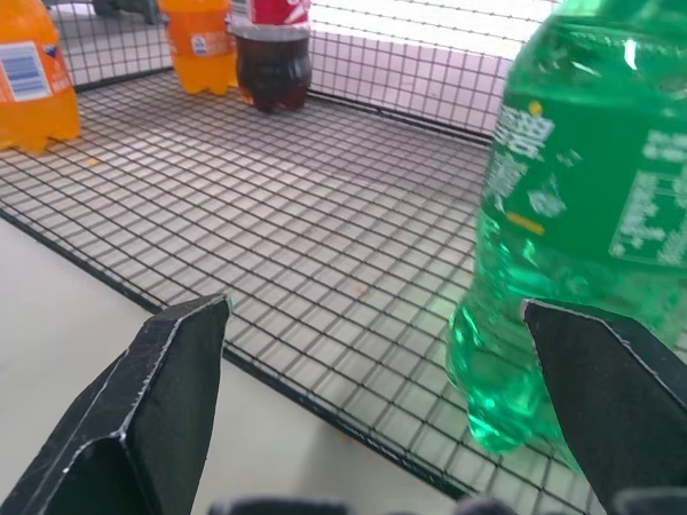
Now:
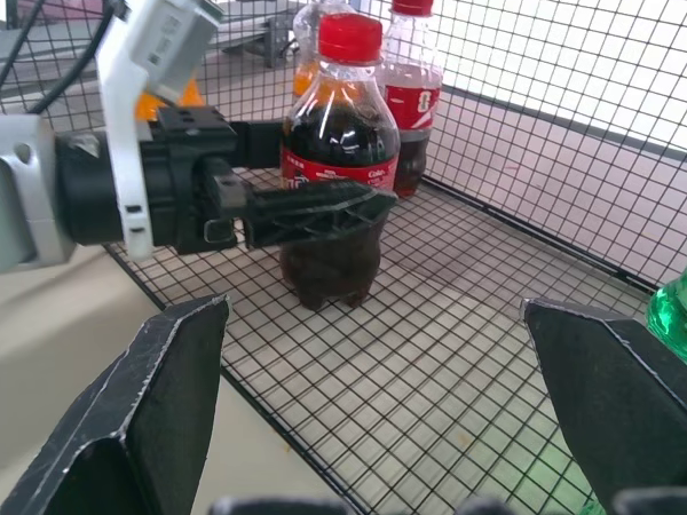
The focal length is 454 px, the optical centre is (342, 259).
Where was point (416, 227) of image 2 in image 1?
[306, 131]
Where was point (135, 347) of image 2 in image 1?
on the gripper
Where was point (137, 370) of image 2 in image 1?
on the gripper
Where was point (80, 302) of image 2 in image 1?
out of view
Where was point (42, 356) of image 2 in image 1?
out of view
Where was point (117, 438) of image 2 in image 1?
on the gripper
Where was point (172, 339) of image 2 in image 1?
on the gripper
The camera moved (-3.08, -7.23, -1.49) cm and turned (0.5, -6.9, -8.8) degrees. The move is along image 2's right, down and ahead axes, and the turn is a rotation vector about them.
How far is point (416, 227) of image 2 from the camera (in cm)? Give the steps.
In image 1: (306, 131)
Lens distortion: small
Without the rotation = (306, 131) rotated by (-0.5, 6.9, 8.8) degrees = (380, 135)
Shift in y = 135 - 227 = -92 px
Pixels from centre = 135 - 259 = -124 px
Depth = (focal length × move down - pixels from centre × move ahead) / shift = (454 × (-7.23) - (-124) × (-1.49)) / (-92) = (-3282.42 - 184.76) / (-92) = -3467.18 / (-92) = 37.7 cm
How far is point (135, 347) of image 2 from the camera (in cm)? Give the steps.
In image 1: it moves with the camera, so can't triangulate
Estimated depth ≈ 7.2 cm
